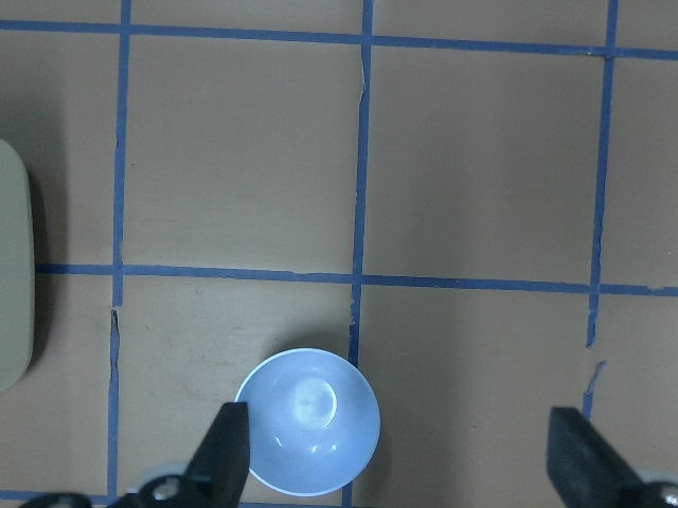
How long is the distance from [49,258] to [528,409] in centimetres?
51.0

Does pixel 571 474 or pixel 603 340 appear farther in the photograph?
pixel 603 340

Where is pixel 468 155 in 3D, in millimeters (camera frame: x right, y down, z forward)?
(127, -101, 491)

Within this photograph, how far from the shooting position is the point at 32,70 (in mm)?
489

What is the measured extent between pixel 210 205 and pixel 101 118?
0.140m

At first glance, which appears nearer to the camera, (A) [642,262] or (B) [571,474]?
(B) [571,474]

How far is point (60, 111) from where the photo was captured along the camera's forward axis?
491 mm

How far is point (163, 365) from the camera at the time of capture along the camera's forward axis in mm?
502

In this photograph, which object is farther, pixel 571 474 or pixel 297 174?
pixel 297 174

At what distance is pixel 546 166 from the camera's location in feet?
1.609

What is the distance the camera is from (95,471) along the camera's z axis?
507 millimetres

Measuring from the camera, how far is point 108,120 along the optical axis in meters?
0.491

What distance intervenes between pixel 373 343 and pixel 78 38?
0.425m

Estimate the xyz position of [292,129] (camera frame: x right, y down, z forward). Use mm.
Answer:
(-49, -126, 491)

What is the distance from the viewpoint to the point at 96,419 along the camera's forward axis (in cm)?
50.4

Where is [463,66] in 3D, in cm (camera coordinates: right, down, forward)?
(12.1, -18.9, 48.7)

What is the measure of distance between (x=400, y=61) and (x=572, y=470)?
437 millimetres

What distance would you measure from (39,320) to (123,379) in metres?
0.104

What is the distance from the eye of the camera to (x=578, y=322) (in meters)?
0.496

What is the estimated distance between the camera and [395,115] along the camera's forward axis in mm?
489

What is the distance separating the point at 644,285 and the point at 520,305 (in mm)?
126
